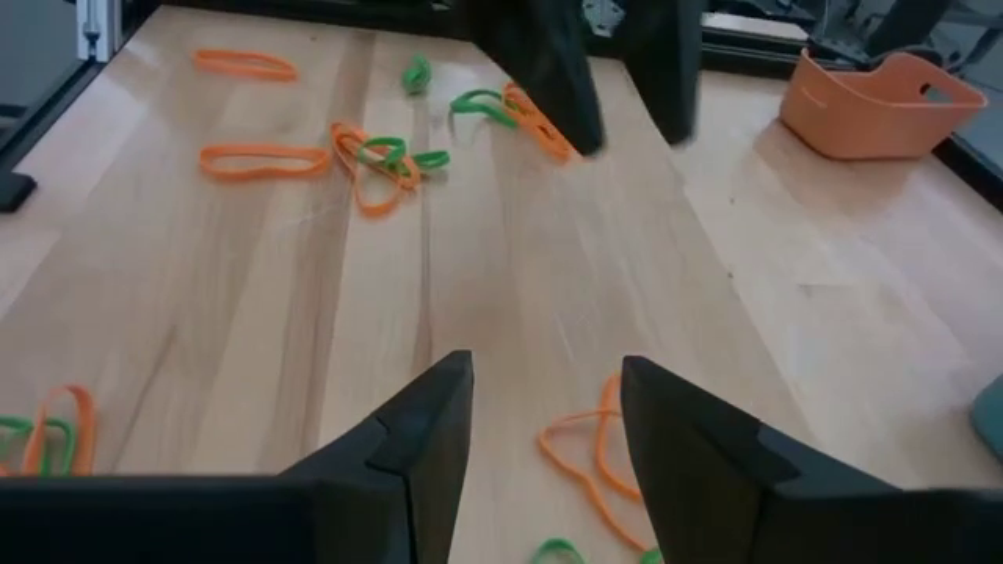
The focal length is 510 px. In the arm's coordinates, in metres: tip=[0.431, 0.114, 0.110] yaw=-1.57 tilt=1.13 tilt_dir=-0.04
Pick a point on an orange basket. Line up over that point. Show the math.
Orange basket: at (862, 115)
Going straight down, the gripper lands at: (505, 544)
Offset right in the image ≈ 0.290 m
Offset up in the image ≈ 0.326 m
Image right, in the arm's axes = (cos(yaw), sin(yaw)) = (cos(-1.57), sin(-1.57)) = (0.001, -1.000)
Image up, in the arm's axes = (-sin(yaw), cos(yaw)) = (1.000, 0.001)
Move = offset right × image right + offset up × image up = 0.290 × (0.001, -1.000) + 0.326 × (1.000, 0.001) = (0.326, -0.290) m
New position = tip + move = (0.431, 0.114) + (0.326, -0.290) = (0.757, -0.176) m
Distance to move = √(0.326² + (-0.290)²) = 0.436 m
Lined up already (within 0.02 m)? 0.436 ≥ 0.02, so no
